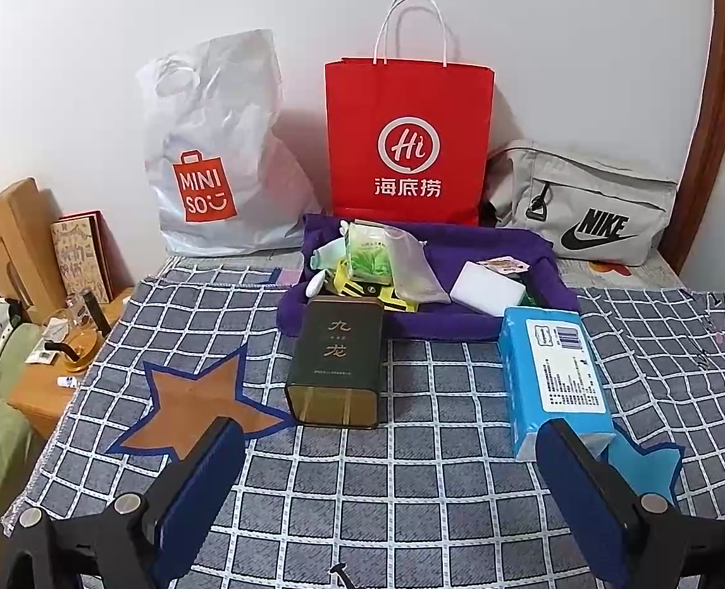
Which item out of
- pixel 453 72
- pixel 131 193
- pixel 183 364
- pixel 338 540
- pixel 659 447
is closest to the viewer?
pixel 338 540

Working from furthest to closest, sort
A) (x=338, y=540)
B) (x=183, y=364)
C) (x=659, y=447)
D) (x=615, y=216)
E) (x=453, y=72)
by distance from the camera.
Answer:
(x=615, y=216) → (x=453, y=72) → (x=183, y=364) → (x=659, y=447) → (x=338, y=540)

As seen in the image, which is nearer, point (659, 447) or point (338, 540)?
point (338, 540)

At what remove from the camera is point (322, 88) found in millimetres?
575

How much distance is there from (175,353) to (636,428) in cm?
52.5

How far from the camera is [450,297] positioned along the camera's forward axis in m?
0.47

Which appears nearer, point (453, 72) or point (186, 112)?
point (186, 112)

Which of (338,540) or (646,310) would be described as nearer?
(338,540)

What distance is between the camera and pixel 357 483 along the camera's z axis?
30.2cm

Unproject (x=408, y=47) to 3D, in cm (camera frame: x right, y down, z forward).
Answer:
(6.6, -39.6, 52.8)

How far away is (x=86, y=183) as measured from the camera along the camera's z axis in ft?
2.23

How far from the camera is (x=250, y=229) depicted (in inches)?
20.87

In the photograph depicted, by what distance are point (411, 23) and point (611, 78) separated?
1.192 ft

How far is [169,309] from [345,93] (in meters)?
0.37

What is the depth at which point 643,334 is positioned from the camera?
435 millimetres

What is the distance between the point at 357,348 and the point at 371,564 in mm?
187

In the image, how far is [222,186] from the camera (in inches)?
18.70

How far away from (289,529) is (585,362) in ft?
1.01

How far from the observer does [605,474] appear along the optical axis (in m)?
0.07

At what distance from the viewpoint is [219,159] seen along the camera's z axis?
45.0 cm

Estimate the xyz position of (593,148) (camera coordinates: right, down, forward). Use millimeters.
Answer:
(422, -280, 594)

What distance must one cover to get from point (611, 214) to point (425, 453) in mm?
475

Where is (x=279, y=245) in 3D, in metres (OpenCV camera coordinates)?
(-0.122, -0.072, 0.565)
